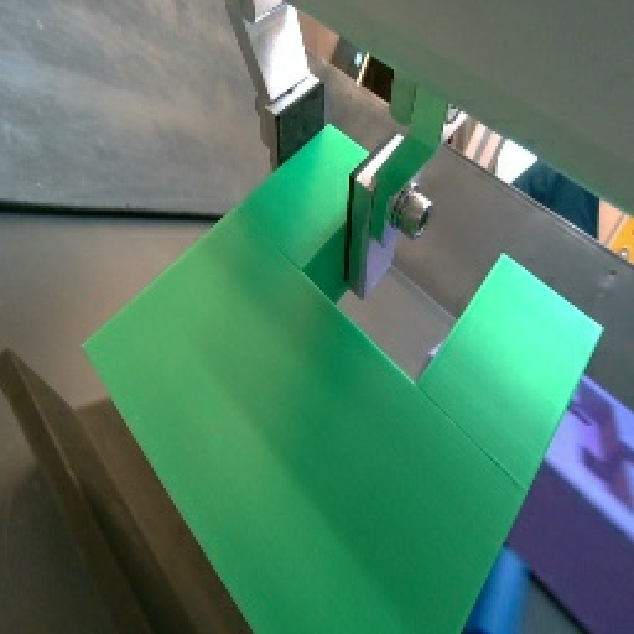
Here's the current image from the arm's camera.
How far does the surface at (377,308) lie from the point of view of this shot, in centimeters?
Approx. 42.8 centimeters.
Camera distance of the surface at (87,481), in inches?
Approx. 4.7 inches.
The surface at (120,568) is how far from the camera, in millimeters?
Approx. 100 millimeters.
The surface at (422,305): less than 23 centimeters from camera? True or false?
False.
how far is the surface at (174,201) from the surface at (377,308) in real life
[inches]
Approx. 8.8 inches.
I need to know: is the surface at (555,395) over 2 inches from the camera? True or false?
True.
